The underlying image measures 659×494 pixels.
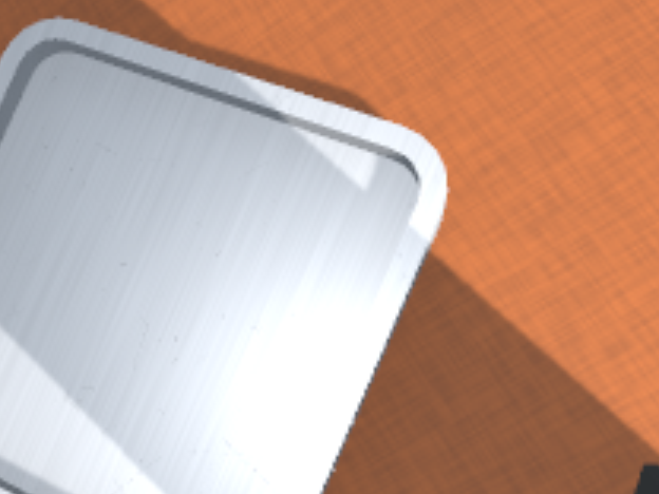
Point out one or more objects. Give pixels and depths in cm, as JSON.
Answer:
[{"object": "tray", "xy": [150, 311], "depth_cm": 19.5}]

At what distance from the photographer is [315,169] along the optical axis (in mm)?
199

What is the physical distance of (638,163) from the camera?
19.6 centimetres

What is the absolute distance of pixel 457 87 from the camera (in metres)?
0.204

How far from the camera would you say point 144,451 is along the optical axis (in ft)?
0.611

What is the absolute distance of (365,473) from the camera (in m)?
0.184

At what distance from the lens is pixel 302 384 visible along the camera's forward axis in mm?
187

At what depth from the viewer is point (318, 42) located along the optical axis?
211mm
